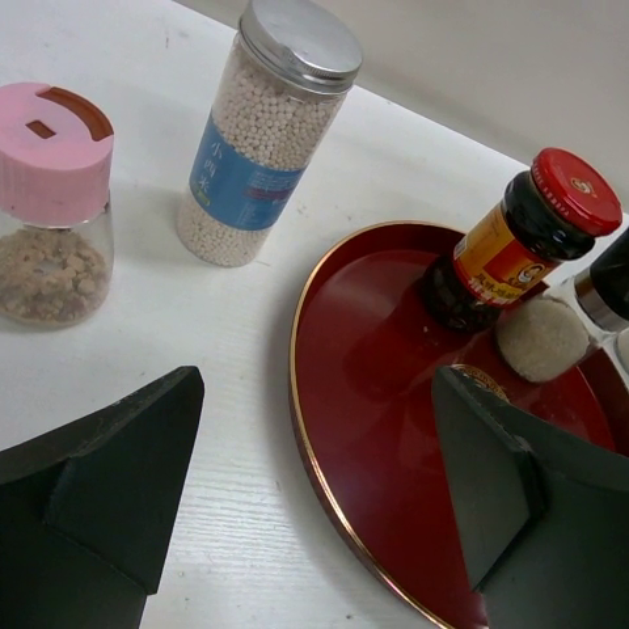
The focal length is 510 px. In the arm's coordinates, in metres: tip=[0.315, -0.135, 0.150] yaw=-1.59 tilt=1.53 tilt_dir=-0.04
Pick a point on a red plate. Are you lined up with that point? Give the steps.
Red plate: at (368, 347)
Where the gripper would land if it went straight down: (192, 506)
Offset right in the image: about 0.100 m
Offset up in the image: about 0.117 m
Image right, in the arm's axes = (cos(yaw), sin(yaw)) = (cos(-1.59), sin(-1.59)) = (-0.019, -1.000)
Image up, in the arm's axes = (-sin(yaw), cos(yaw)) = (1.000, -0.019)
Move = offset right * image right + offset up * image up = 0.100 * (-0.019, -1.000) + 0.117 * (1.000, -0.019) = (0.115, -0.102) m
New position = tip + move = (0.315, -0.135) + (0.115, -0.102) = (0.430, -0.237) m
Length of the move = sqrt(0.115^2 + (-0.102)^2) = 0.154 m
Lined up (within 0.02 m)? 0.154 >= 0.02, so no
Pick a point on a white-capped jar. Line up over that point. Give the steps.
White-capped jar: at (292, 66)
Where the gripper would land if it went straight down: (192, 506)
Offset right in the image: about -0.019 m (as if seen from straight overhead; perspective puts the point's pixel right of the landing spot)
Offset up in the image: about 0.146 m
Image right, in the arm's axes = (cos(yaw), sin(yaw)) = (cos(-1.59), sin(-1.59)) = (-0.019, -1.000)
Image up, in the arm's axes = (-sin(yaw), cos(yaw)) = (1.000, -0.019)
Move = offset right * image right + offset up * image up = -0.019 * (-0.019, -1.000) + 0.146 * (1.000, -0.019) = (0.146, 0.016) m
New position = tip + move = (0.315, -0.135) + (0.146, 0.016) = (0.461, -0.119) m
Length of the move = sqrt(0.146^2 + 0.016^2) = 0.147 m
Lined up already (within 0.02 m)? 0.147 >= 0.02, so no
